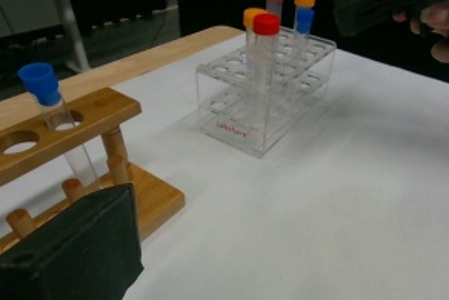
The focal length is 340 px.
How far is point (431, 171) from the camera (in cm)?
34.2
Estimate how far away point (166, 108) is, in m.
0.39
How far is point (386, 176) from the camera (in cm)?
33.1
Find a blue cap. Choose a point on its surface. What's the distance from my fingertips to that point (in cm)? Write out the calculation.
Where the fingertips would meet: pixel (297, 207), depth: about 11.4 cm
Blue cap: pixel (37, 74), depth: about 18.3 cm
Ahead = object depth - fingertip depth = 18.3 - 11.4 = 6.9 cm
Right of the fingertips: about -13.8 cm
Down from the fingertips: about -6.9 cm
Straight-line distance = sqrt(ahead^2 + right^2 + down^2) = sqrt(6.9^2 + (-13.8)^2 + (-6.9)^2) = 16.9 cm
